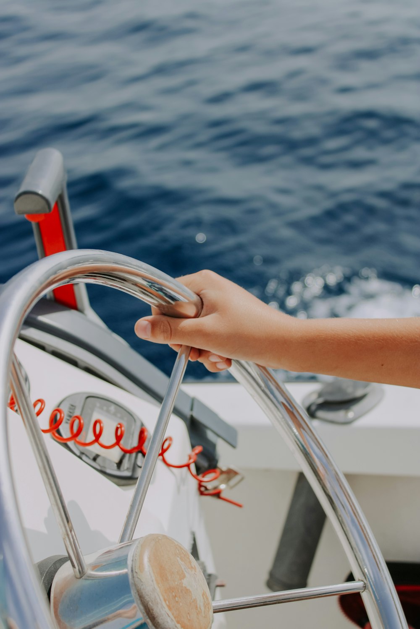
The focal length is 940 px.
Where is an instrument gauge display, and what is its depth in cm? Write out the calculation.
Position in the image: (109, 422)
Endpoints: (73, 393), (136, 480)
Size in pixels = sqrt((136 - 73)^2 + (480 - 393)^2) = 107 px
Actual size ≈ 11.3 cm
Distance = focal length * actual size / size in pixels = 940 * 11.3 / 107 = 99.3 cm
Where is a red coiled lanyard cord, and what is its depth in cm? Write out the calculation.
Position in the image: (118, 443)
Endpoints: (10, 401), (240, 505)
Size in pixels = sqrt((240 - 10)^2 + (505 - 401)^2) = 252 px
Actual size ≈ 26.2 cm
Distance = focal length * actual size / size in pixels = 940 * 26.2 / 252 = 97.7 cm
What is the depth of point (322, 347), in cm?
80.1
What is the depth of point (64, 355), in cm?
109.6
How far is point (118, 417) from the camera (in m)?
1.018
